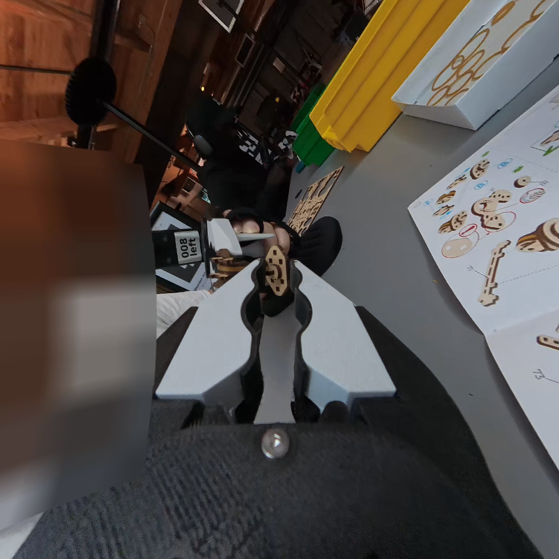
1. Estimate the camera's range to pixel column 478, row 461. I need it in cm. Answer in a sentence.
From the viewpoint of this photo, pixel column 478, row 461 is 5.1 cm away.
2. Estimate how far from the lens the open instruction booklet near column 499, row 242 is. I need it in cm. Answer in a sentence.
Judging by eye, the open instruction booklet near column 499, row 242 is 13.4 cm from the camera.
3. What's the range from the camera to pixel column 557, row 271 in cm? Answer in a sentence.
The estimated depth of pixel column 557, row 271 from the camera is 11.0 cm.
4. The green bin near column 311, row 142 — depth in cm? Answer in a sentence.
Relative to the camera, the green bin near column 311, row 142 sits at a depth of 64.0 cm.
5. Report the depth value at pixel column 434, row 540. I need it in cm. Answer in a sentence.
The range from the camera to pixel column 434, row 540 is 3.8 cm.
